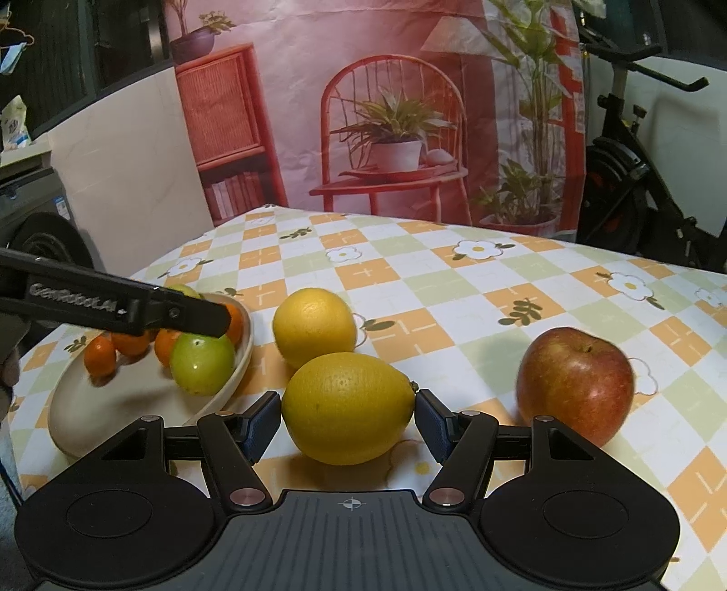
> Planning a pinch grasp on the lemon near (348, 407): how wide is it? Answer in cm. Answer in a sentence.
The width across the lemon near (348, 407) works out to 5.1 cm.
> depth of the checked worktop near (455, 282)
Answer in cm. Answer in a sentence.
The distance between the lens and the checked worktop near (455, 282) is 30.8 cm.
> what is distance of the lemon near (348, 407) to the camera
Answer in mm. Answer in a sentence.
The lemon near (348, 407) appears at a camera distance of 122 mm.
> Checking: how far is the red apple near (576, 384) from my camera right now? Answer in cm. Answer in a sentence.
From the viewpoint of this photo, the red apple near (576, 384) is 12.0 cm away.
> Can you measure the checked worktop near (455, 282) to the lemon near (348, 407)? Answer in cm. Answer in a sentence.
A string stretched from the checked worktop near (455, 282) to the lemon near (348, 407) would measure 22.2 cm.
